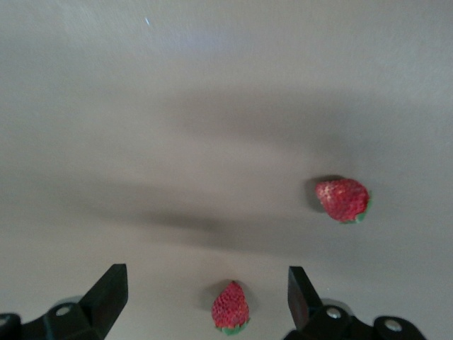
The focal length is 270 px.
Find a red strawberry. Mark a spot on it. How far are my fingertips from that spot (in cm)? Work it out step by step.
Where the fingertips would meet: pixel (210, 270), depth ≈ 16.4 cm
Red strawberry: pixel (230, 307), depth ≈ 21.9 cm
Forward = object depth - fingertip depth = 21.9 - 16.4 = 5.5 cm
Right of the fingertips ≈ 1.2 cm
Down from the fingertips ≈ 5.0 cm
Straight-line distance = √(forward² + right² + down²) = √(5.5² + 1.2² + 5.0²) = 7.5 cm
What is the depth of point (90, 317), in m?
0.112
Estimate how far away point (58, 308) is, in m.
0.107
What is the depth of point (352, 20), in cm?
16.3
